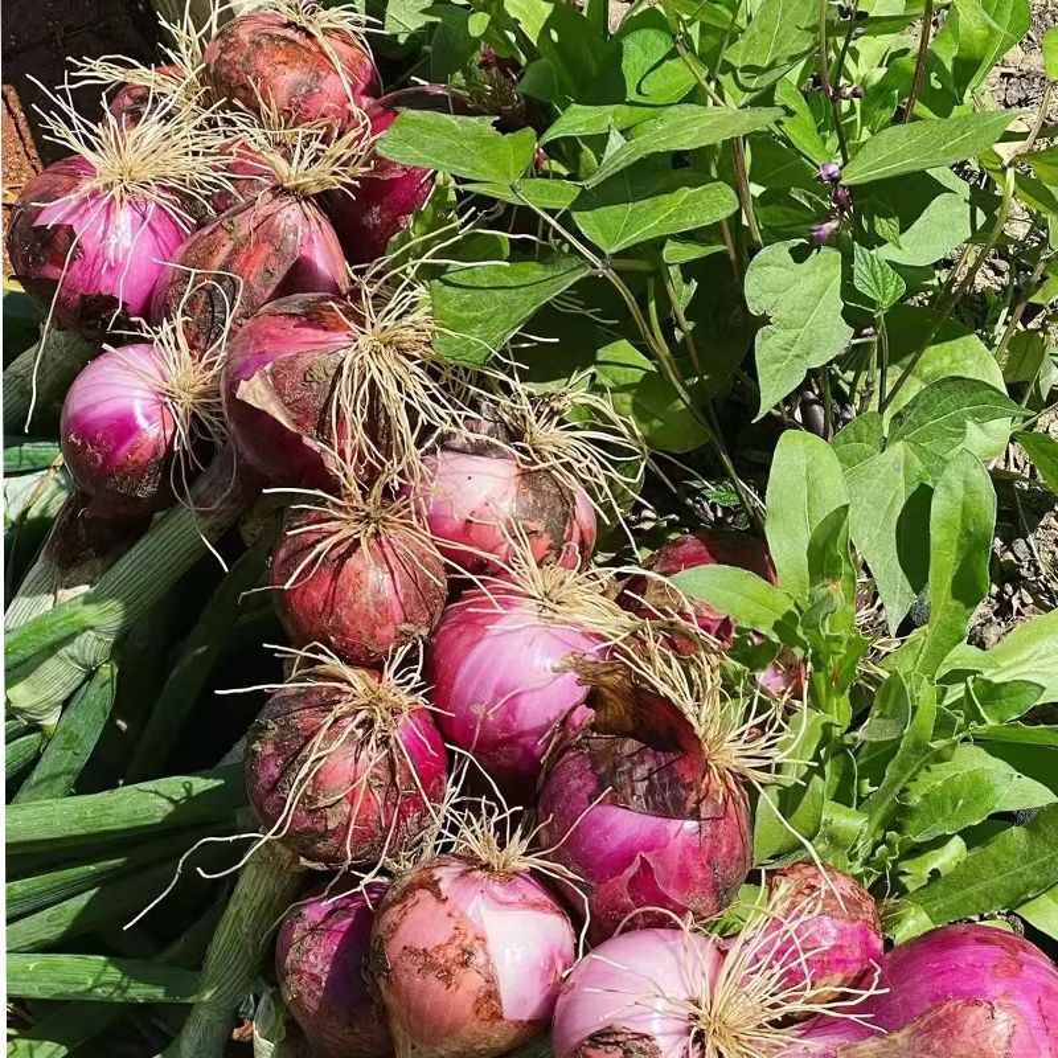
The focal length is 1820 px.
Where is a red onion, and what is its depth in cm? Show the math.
Pixel: (644, 816)
Edge pixels: (599, 668), (681, 917)
Size in pixels = sqrt((681 - 599)^2 + (917 - 668)^2) = 262 px
Physical size ≈ 9.4 cm
Distance from the camera = focal length * physical size / size in pixels = 1820 * 9.4 / 262 = 65.3 cm
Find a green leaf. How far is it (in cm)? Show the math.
Pixel: (956, 554)
Edge pixels: (933, 673), (970, 454)
Size in pixels = sqrt((970 - 933)^2 + (673 - 454)^2) = 222 px
Physical size ≈ 8.6 cm
Distance from the camera = focal length * physical size / size in pixels = 1820 * 8.6 / 222 = 70.5 cm
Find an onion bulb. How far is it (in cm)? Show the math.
Pixel: (521, 664)
Edge pixels: (474, 754), (571, 571)
Size in pixels = sqrt((571 - 474)^2 + (754 - 571)^2) = 207 px
Physical size ≈ 8.0 cm
Distance from the camera = focal length * physical size / size in pixels = 1820 * 8.0 / 207 = 70.3 cm
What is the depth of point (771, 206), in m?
0.78
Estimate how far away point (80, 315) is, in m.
0.86
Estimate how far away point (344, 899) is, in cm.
71.7
